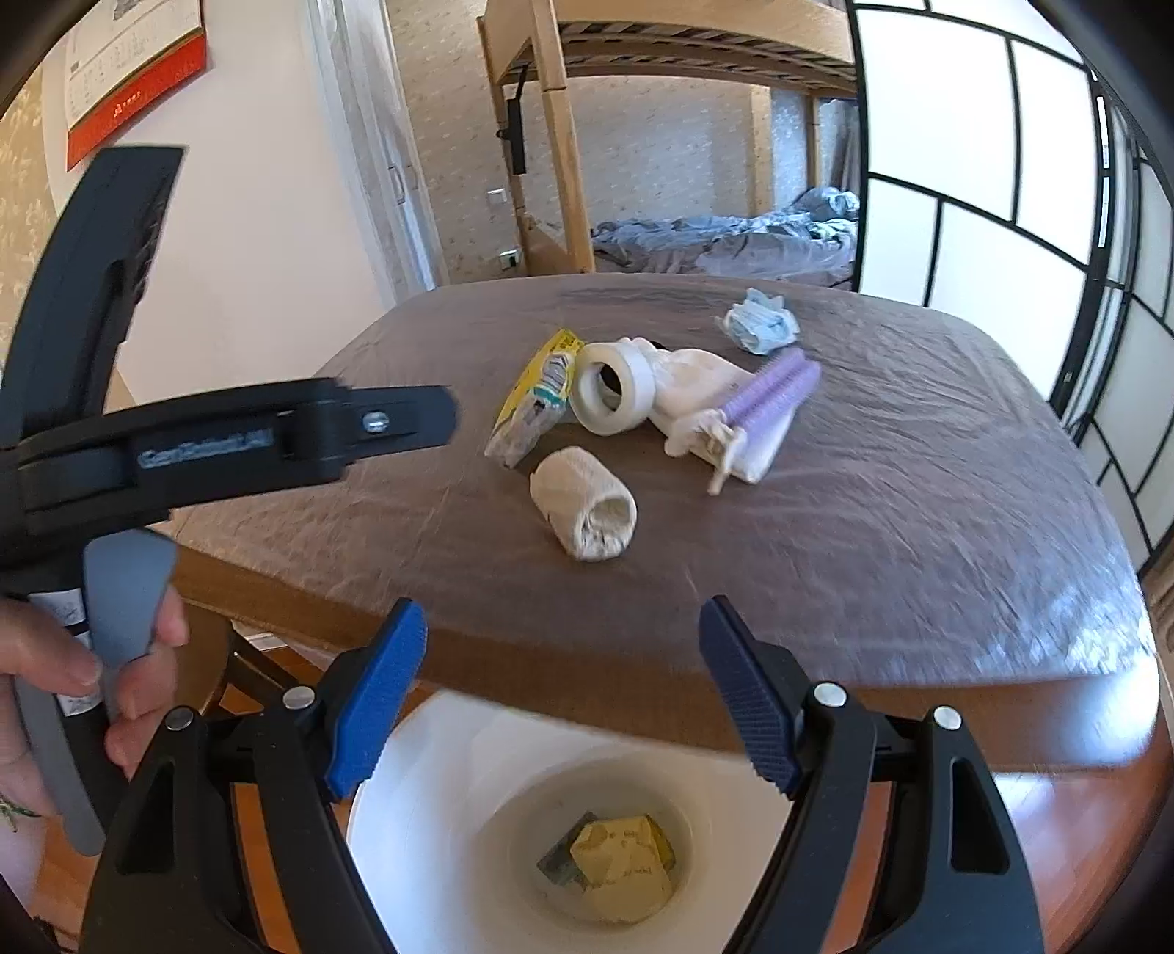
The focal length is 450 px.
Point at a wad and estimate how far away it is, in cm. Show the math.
Position in the image: (588, 507)
Endpoints: (551, 453), (619, 555)
Size in pixels = √((619 - 551)² + (555 - 453)²) = 123 px
Actual size ≈ 5.4 cm
Depth = focal length · actual size / size in pixels = 450 · 5.4 / 123 = 19.8 cm
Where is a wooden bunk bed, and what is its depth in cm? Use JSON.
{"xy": [558, 147], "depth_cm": 94.8}
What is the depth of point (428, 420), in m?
0.132
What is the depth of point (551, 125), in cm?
90.5
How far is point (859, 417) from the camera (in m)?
0.241
